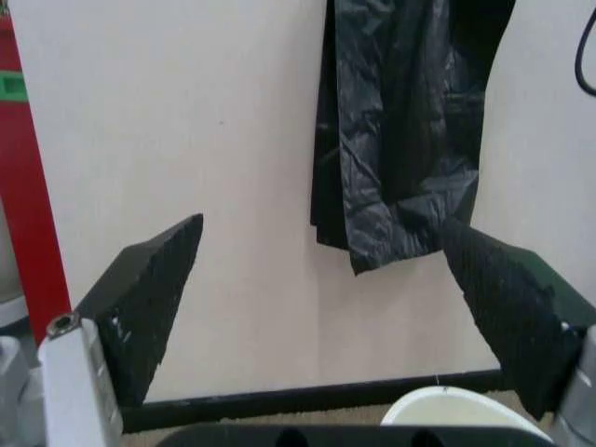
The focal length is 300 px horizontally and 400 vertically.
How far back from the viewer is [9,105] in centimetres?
55.1

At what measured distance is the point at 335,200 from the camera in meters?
0.488

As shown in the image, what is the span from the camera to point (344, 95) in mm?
404

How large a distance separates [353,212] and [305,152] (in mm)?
151

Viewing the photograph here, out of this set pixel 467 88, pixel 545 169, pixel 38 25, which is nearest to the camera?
pixel 38 25

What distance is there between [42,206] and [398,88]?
0.708 meters

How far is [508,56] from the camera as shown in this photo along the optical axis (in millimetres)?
526

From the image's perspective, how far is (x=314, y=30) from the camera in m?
0.466

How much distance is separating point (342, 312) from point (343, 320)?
0.017 meters

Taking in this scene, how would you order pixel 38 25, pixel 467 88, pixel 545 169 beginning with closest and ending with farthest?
pixel 38 25 → pixel 467 88 → pixel 545 169

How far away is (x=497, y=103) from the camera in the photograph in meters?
0.550

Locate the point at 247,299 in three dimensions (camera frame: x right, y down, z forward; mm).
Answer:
(-100, 107, 595)

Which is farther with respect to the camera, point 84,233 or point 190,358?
point 190,358

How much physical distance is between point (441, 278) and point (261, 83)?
486 mm

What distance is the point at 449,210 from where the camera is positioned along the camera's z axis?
1.634 feet

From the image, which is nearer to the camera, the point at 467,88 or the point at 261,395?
the point at 467,88

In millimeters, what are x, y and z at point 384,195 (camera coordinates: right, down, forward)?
(132, -37, 459)

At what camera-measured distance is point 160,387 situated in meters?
0.626

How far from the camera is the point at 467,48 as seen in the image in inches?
18.77

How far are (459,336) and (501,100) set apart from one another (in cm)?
40.9

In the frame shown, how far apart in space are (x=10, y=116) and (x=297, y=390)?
27.86 inches

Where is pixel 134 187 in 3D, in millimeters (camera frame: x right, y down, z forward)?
(-272, -50, 496)
